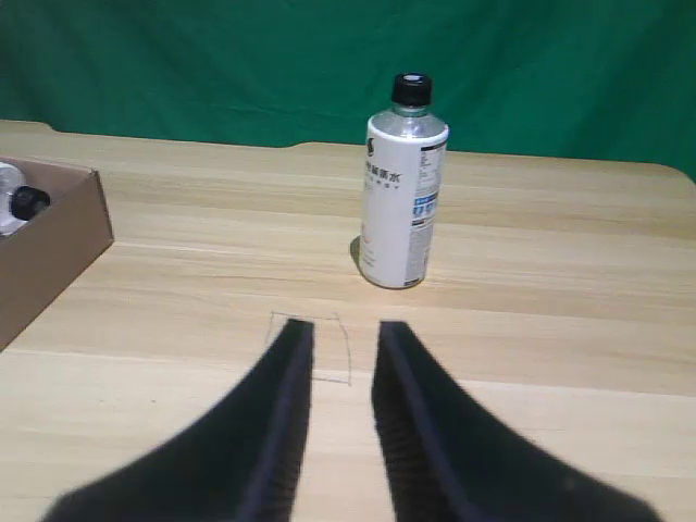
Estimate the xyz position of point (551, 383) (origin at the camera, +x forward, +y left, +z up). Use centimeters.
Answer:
(41.5, -15.9, -11.0)

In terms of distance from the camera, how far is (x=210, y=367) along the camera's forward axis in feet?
1.351

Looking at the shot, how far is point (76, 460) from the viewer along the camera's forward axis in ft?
1.129

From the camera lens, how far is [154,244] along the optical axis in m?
0.537

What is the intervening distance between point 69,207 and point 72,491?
234 mm

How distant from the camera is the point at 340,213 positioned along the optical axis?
603mm

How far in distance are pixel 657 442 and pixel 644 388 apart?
49 millimetres

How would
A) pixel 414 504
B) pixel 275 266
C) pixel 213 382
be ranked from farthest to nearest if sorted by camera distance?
pixel 275 266 > pixel 213 382 > pixel 414 504

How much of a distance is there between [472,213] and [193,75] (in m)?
0.396

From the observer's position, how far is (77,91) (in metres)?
0.714

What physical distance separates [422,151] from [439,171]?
0.115 ft

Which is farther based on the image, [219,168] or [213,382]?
[219,168]

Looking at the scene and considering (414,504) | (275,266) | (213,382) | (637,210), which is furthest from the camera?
(637,210)

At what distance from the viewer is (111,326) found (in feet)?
1.446

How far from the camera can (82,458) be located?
346 millimetres

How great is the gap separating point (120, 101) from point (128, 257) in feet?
0.986

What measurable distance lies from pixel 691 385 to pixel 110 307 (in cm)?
47.4

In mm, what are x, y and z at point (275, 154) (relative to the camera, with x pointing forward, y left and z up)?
(714, 93, 115)

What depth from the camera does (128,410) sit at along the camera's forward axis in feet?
1.235

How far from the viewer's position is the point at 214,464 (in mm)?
65

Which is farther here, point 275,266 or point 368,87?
point 368,87

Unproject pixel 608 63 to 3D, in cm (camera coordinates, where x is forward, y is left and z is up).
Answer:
(66.8, -32.5, 22.0)

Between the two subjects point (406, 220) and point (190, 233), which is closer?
point (406, 220)
